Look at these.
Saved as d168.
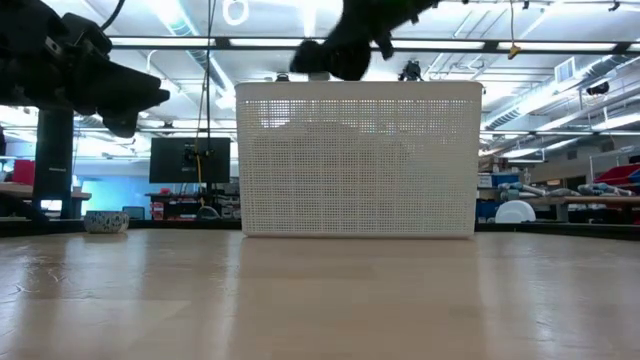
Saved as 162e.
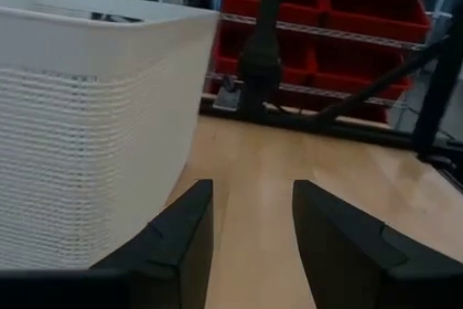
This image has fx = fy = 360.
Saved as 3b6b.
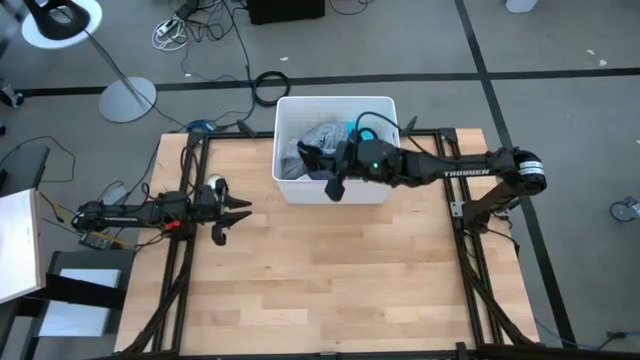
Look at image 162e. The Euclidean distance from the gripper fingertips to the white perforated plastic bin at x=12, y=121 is 15.5 cm.
